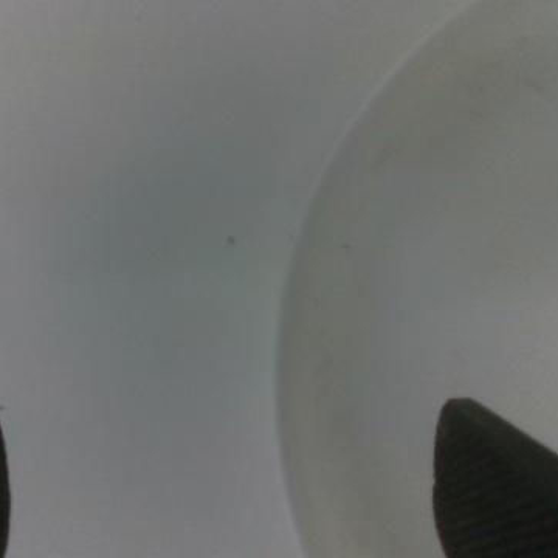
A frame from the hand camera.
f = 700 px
What distance is the white bowl at (507,265) from the robot's fingertips?
From the fingertips, the distance to the white bowl at (507,265) comes to 8.6 cm.
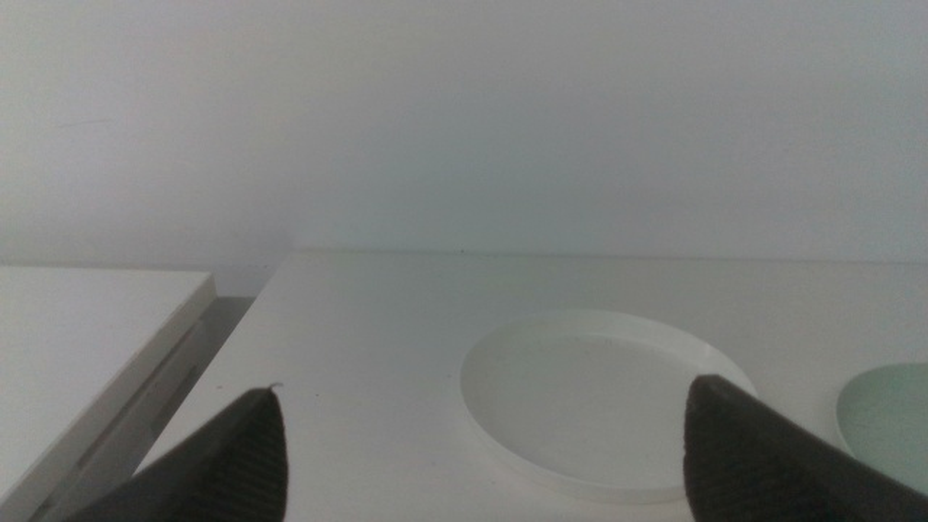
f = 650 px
What distance is the white bowl at (603,409) from the robot's fingertips?
From the fingertips, the distance to the white bowl at (603,409) comes to 31.6 cm.
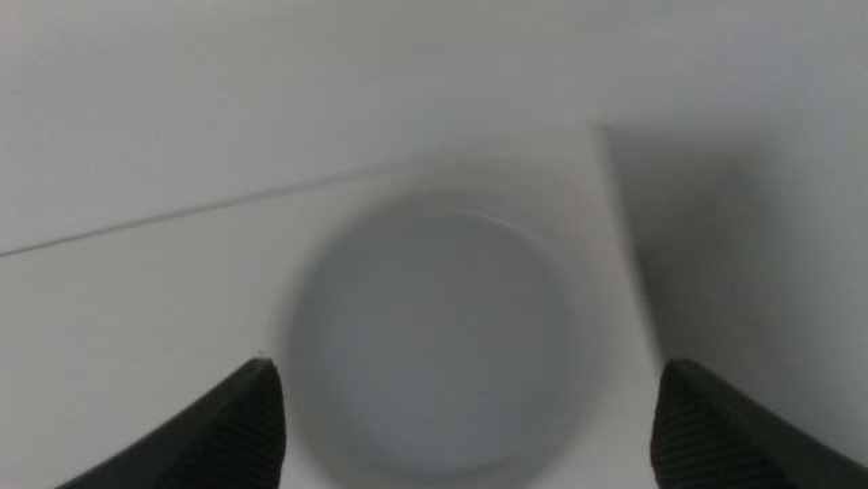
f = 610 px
What distance is the grey bowl at (430,341) from the robot's fingertips?
From the fingertips, the distance to the grey bowl at (430,341) comes to 25.4 cm.
